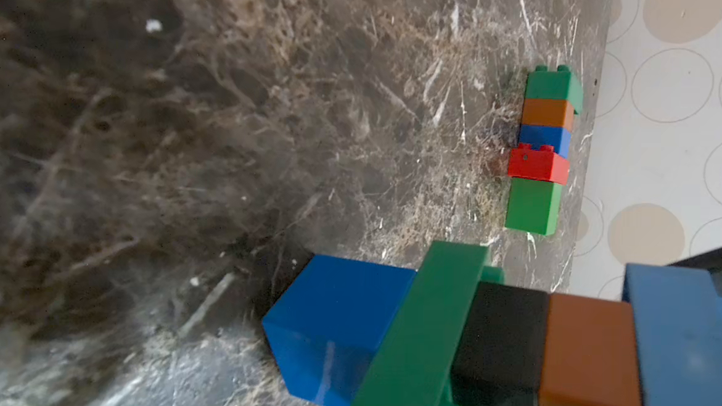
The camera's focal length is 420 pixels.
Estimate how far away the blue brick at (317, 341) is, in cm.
13.1
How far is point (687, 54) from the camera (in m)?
0.633
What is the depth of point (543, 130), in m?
0.318
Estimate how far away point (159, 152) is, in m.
0.096
